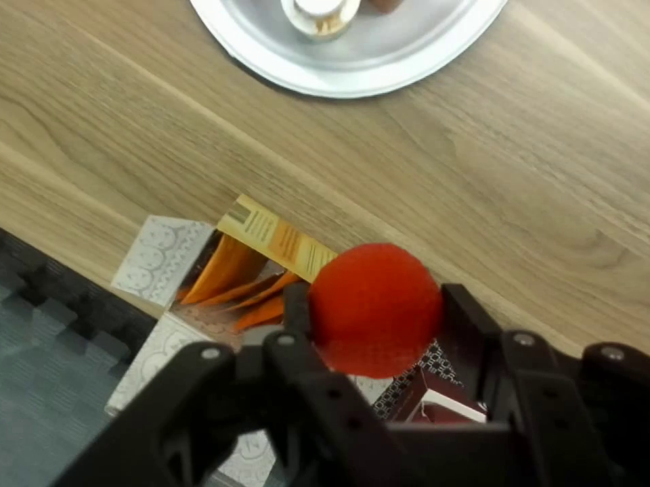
Of the spot at (506, 312) and the red ball at pixel (374, 314), nearest the camera position is the red ball at pixel (374, 314).
Depth-wise, of the spot at (1, 444) and the spot at (480, 59), the nearer is the spot at (480, 59).
In the depth comparison of the spot at (481, 395) and the spot at (602, 255), the closer one is the spot at (481, 395).
The range from the camera to the spot at (569, 24) is 32.4 centimeters.
From the lens, the spot at (506, 428) is about 10.0 centimeters away.
